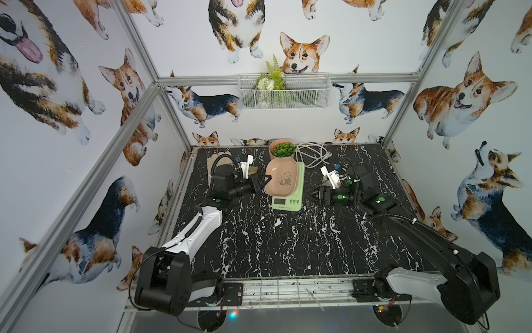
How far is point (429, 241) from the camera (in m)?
0.47
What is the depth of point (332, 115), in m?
1.13
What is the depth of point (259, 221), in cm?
94.1
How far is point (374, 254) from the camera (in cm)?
84.4
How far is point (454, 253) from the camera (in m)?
0.44
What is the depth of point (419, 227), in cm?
49.6
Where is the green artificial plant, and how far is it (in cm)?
(282, 150), 102.7 cm
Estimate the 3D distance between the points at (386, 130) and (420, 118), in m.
0.22
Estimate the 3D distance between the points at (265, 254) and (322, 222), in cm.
28.5
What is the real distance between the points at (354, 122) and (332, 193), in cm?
63.1
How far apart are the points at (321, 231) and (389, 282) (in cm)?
31.9
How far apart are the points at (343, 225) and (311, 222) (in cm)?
14.7
